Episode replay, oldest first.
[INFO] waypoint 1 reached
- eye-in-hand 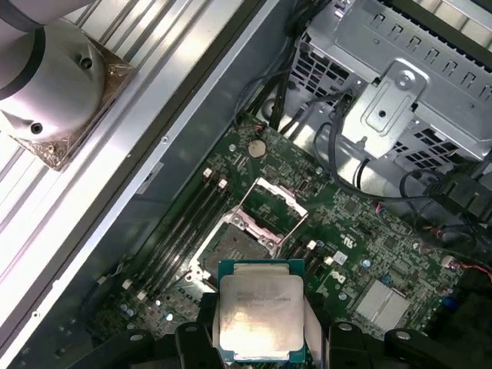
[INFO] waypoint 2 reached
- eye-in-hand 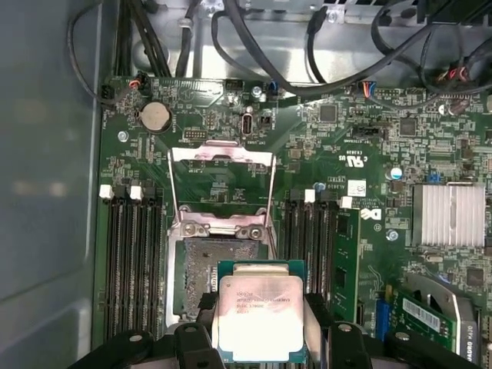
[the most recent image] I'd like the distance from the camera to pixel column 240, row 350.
~15.3 centimeters

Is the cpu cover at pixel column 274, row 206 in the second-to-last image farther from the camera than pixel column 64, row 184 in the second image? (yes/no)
yes

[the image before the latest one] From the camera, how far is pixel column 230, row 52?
~20.1 centimeters

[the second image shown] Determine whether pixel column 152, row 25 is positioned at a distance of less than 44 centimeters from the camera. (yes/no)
yes

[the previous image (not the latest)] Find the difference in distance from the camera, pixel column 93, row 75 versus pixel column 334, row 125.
~7.1 centimeters

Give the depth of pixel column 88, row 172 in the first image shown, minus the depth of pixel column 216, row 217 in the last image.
16.1 centimeters

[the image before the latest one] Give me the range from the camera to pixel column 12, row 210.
~37.2 centimeters

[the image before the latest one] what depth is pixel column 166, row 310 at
~33.5 centimeters

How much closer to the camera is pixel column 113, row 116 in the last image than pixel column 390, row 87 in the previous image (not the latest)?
4.7 centimeters

